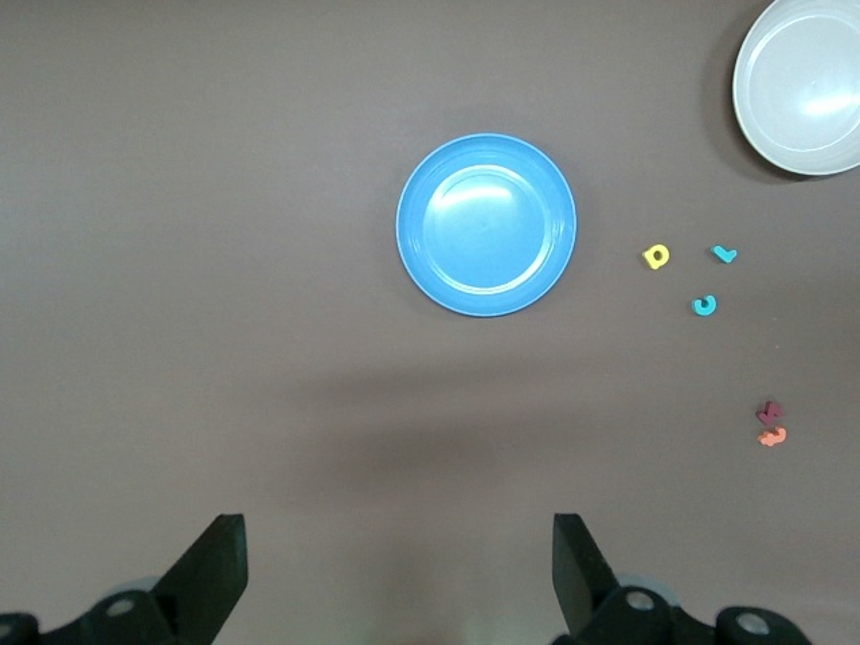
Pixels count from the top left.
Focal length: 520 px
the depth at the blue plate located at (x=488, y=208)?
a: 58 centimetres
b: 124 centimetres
a
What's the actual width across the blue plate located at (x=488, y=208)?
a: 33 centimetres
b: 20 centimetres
b
